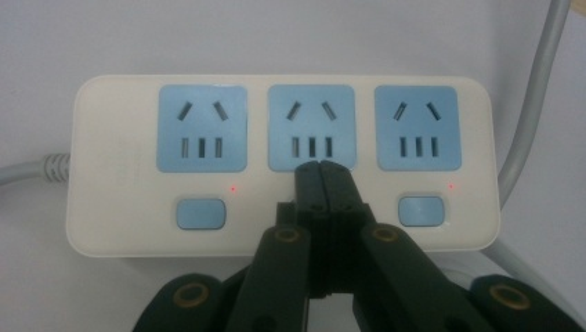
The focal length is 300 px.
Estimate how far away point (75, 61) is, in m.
0.147
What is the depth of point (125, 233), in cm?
11.0
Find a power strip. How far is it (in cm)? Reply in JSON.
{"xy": [192, 141], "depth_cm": 11.4}
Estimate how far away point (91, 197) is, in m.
0.111
